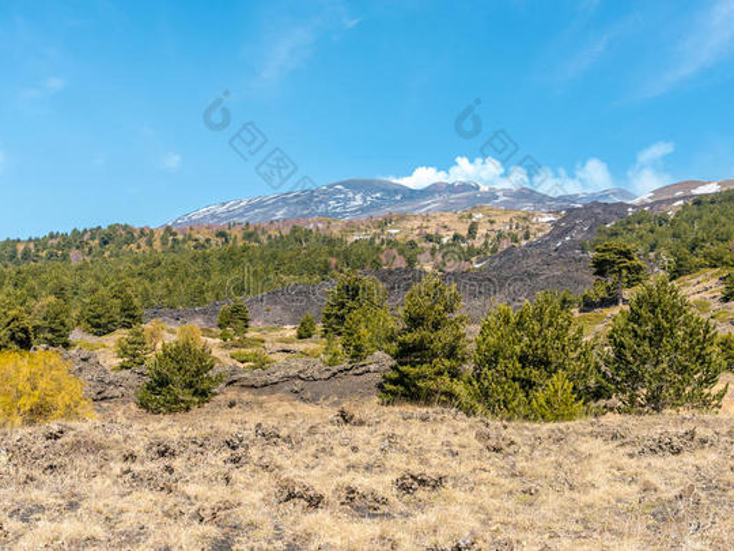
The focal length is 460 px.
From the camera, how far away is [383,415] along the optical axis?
21354 mm

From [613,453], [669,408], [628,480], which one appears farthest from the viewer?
[669,408]

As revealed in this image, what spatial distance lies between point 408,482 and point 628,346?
46.8 ft

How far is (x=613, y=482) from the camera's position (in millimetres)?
10353

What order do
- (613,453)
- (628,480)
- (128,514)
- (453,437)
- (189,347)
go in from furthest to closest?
(189,347) > (453,437) > (613,453) > (628,480) > (128,514)

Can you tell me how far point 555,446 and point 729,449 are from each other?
440cm

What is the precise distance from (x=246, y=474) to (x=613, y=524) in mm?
8114

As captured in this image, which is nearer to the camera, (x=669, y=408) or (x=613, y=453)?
(x=613, y=453)

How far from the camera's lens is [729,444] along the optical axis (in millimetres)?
12124

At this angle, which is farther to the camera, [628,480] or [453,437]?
[453,437]

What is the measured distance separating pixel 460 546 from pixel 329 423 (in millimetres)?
12913

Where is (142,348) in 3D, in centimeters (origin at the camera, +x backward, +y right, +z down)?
(-4569, -2204, 725)

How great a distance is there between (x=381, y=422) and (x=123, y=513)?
11.7 meters

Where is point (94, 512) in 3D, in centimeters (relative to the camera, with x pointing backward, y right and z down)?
(-839, -488, 426)

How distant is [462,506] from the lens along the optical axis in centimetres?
908

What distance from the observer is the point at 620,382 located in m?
20.4

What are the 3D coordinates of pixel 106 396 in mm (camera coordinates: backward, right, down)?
(-30332, -16886, 7895)

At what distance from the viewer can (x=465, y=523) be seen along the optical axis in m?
8.10

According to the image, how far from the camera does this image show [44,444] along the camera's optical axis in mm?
12489

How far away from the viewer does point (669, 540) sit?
6.92 m

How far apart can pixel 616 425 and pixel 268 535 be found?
13.2 m

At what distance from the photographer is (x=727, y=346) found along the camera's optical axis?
32.6 m

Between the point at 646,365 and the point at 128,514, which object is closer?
the point at 128,514
